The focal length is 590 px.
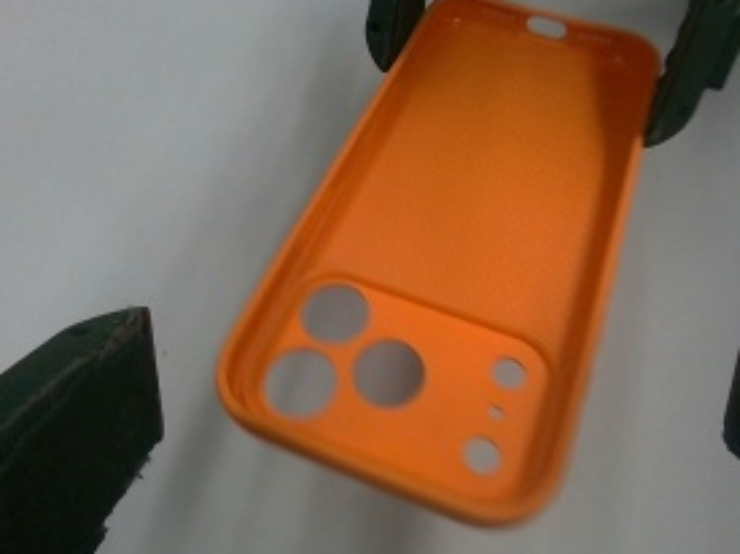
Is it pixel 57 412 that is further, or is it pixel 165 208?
pixel 165 208

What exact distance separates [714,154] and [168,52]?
0.259 meters

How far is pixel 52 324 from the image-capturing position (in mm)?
218

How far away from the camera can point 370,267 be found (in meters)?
0.151

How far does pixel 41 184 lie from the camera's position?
0.251m

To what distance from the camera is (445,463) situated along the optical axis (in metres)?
0.124

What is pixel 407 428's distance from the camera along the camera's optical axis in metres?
0.129

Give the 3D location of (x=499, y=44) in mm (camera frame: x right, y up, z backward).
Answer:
(42, 76, -191)

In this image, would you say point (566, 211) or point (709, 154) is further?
point (709, 154)

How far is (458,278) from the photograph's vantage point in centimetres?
14.8

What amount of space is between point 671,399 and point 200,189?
19.9 cm

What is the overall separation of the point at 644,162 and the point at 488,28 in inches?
4.08

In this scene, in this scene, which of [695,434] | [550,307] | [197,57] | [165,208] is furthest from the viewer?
[197,57]

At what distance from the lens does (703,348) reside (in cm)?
20.8

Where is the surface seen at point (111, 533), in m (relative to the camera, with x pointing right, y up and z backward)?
(-0.080, -0.080, -0.181)

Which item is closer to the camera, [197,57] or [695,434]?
[695,434]

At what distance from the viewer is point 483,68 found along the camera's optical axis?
7.31 inches

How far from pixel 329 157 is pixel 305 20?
0.302ft

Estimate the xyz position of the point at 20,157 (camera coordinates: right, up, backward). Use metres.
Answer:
(-0.151, 0.052, -0.258)

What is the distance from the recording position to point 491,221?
0.513 feet

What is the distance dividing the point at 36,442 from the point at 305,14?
0.934 ft

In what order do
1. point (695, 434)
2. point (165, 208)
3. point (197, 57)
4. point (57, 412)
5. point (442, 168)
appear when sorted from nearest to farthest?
point (57, 412) → point (442, 168) → point (695, 434) → point (165, 208) → point (197, 57)

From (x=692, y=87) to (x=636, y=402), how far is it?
104mm
